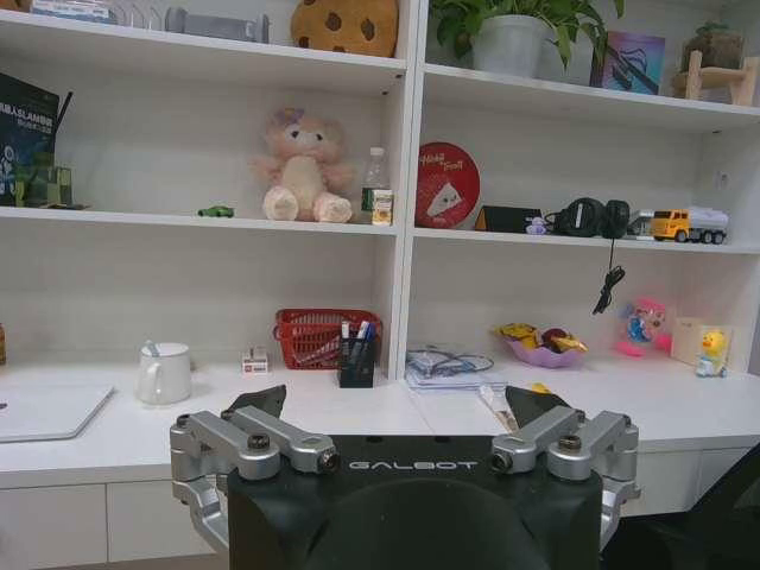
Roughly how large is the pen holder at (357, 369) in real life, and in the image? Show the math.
Physical size ≈ 10.1 cm
Edge pixels: (357, 340), (357, 387)
Size in pixels = 387 - 340 = 47 px
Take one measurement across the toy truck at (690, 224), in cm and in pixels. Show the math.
Physical size ≈ 21.0 cm
Edge pixels: (653, 222), (727, 227)
Size in pixels = sqrt((727 - 653)^2 + (227 - 222)^2) = 74 px
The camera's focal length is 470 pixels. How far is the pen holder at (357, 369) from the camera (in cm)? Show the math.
Depth = focal length * physical size / size in pixels = 470 * 10.1 / 47 = 101.0 cm
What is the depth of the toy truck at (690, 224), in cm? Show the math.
Depth = focal length * physical size / size in pixels = 470 * 21.0 / 74 = 133.4 cm
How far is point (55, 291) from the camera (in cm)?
110.9
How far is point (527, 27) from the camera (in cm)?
100.4
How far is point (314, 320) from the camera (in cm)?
122.7
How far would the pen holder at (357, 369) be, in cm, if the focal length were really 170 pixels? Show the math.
Depth = focal length * physical size / size in pixels = 170 * 10.1 / 47 = 36.5 cm
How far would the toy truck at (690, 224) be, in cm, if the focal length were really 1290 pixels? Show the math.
Depth = focal length * physical size / size in pixels = 1290 * 21.0 / 74 = 366.1 cm
